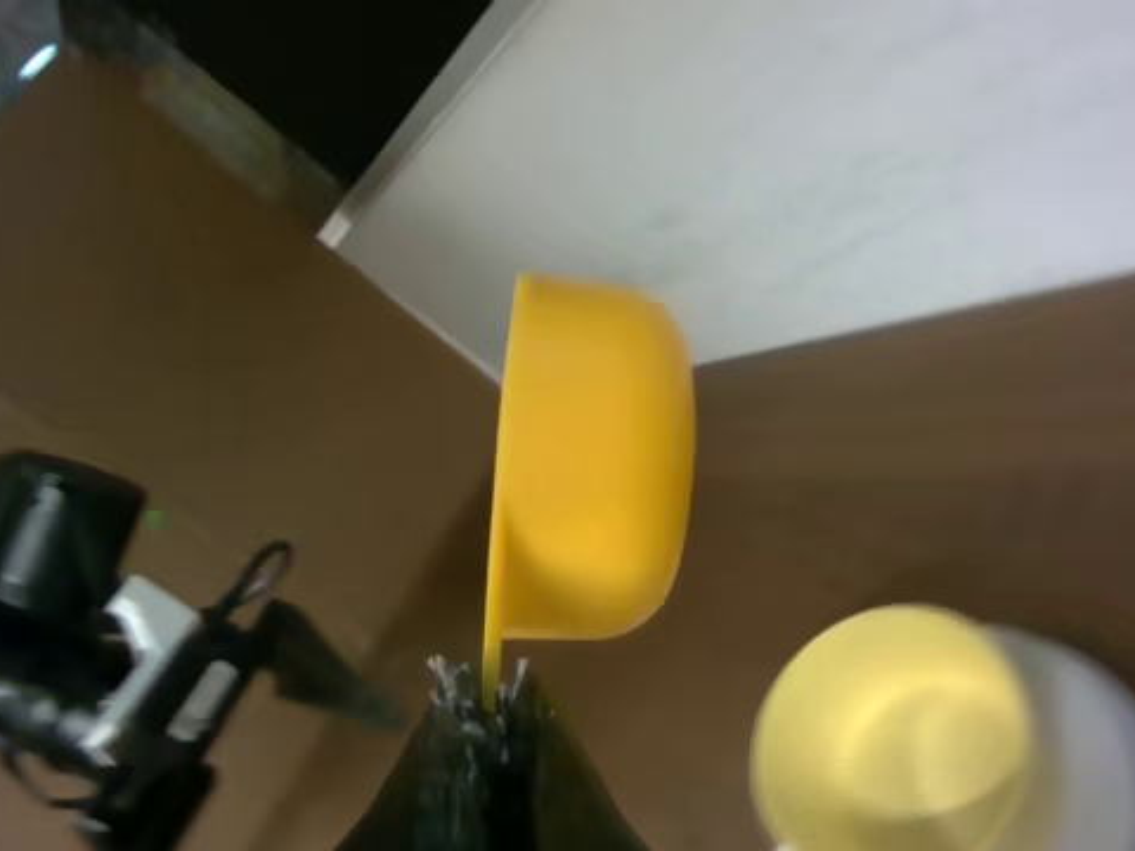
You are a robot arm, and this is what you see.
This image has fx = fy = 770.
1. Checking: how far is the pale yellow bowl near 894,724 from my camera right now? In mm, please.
358 mm
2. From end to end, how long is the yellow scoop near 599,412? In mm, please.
49 mm
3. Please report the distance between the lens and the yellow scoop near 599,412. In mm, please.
101 mm
